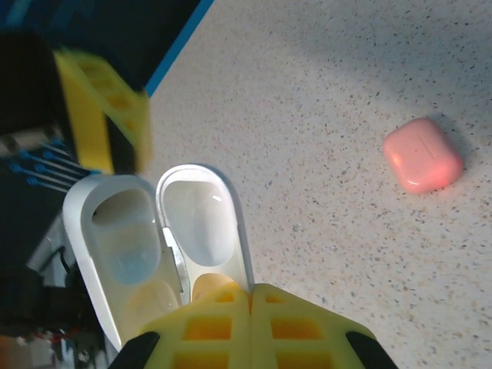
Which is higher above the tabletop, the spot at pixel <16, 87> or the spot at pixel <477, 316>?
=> The spot at pixel <16, 87>
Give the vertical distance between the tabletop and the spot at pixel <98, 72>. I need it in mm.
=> Roughly 221mm
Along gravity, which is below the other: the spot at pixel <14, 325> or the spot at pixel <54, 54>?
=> The spot at pixel <14, 325>
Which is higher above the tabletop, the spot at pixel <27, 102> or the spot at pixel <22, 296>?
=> The spot at pixel <27, 102>
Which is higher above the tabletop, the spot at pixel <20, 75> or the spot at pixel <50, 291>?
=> The spot at pixel <20, 75>
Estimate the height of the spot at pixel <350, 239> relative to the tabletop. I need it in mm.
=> Roughly 0mm
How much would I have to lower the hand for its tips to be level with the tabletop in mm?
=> Roughly 181mm
